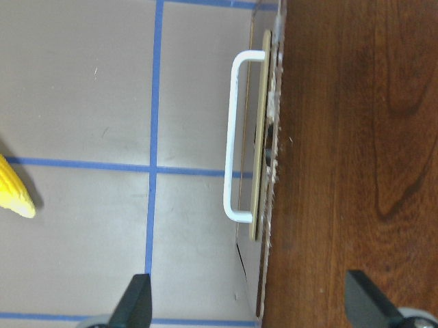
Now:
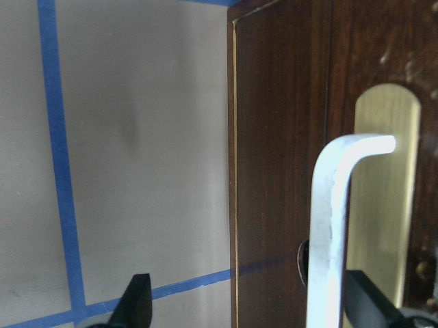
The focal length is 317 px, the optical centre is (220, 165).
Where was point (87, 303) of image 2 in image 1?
[157, 164]
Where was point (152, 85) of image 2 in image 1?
[204, 51]
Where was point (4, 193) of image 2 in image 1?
[129, 97]
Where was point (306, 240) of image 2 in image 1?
[256, 125]
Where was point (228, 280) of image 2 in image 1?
[239, 178]
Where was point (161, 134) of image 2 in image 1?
[206, 79]
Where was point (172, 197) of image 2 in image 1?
[209, 116]
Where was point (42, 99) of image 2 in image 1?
[151, 55]
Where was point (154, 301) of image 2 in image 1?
[191, 175]
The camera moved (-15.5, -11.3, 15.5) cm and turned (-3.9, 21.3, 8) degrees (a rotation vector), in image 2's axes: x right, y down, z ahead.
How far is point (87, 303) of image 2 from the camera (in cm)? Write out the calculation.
Same point in image 1: (157, 164)
Lens distortion: small
Without the rotation = (157, 164) rotated by (3.9, -21.3, -8) degrees = (17, 160)
Disparity in y = 160 - 303 = -143 px
Pixels from centre = 160 - 165 = -5 px
Depth = (focal length * move down - pixels from centre * move ahead) / disparity = (317 * (-11.3) - (-5) * 15.5) / (-143) = (-3582.1 - (-77.5)) / (-143) = -3504.6 / (-143) = 24.5 cm
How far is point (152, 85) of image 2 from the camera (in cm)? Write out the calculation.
Same point in image 1: (204, 51)
Lens distortion: small
Without the rotation = (204, 51) rotated by (3.9, -21.3, -8) degrees = (55, 25)
Disparity in x = 55 - 152 = -97 px
Pixels from centre = 55 - 220 = -165 px
Depth = (focal length * move right - pixels from centre * move ahead) / disparity = (317 * (-15.5) - (-165) * 15.5) / (-97) = (-4913.5 - (-2557.5)) / (-97) = -2356 / (-97) = 24.3 cm
